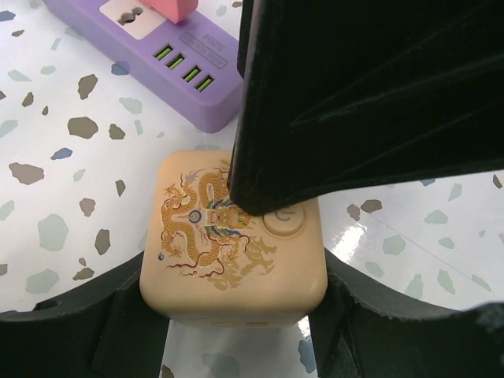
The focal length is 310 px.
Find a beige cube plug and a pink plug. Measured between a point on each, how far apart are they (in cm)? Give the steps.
Beige cube plug: pixel (223, 267), depth ~ 9.1 cm
Pink plug: pixel (174, 12), depth ~ 16.7 cm
Offset across the image ~ 12.6 cm
Depth offset = 16.7 - 9.1 = 7.6 cm
Straight-line distance = sqrt(offset across the image**2 + depth offset**2) = sqrt(12.6**2 + 7.6**2) = 14.7 cm
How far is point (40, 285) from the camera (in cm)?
15.9
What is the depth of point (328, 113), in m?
0.062
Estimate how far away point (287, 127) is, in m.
0.065
